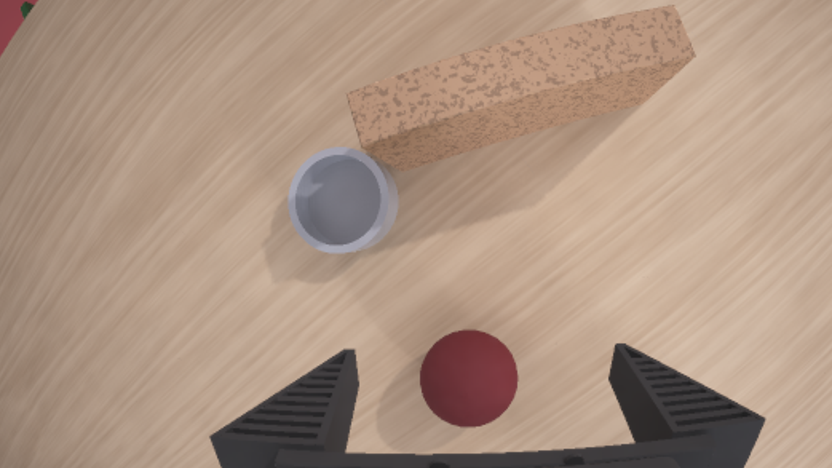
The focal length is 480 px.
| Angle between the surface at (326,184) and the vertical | 90 degrees |
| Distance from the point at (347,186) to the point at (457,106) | 12.0 centimeters |
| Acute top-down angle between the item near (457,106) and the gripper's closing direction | 16 degrees |
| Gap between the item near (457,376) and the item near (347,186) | 7.1 centimeters |
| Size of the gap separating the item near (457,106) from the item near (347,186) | 0.7 centimeters |
